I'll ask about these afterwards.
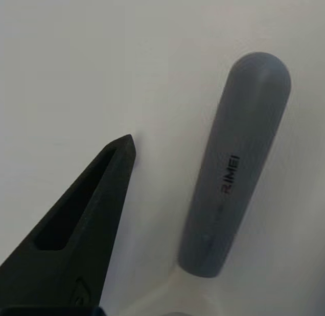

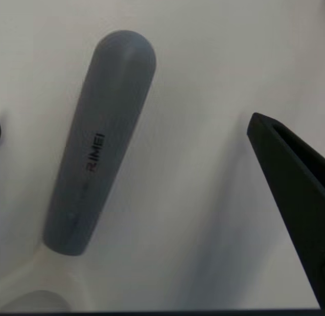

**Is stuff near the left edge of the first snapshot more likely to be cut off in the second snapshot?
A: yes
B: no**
A: yes

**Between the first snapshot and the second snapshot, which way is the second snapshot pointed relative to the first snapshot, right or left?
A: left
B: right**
B: right

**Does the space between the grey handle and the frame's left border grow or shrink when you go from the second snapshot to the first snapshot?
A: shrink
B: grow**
B: grow

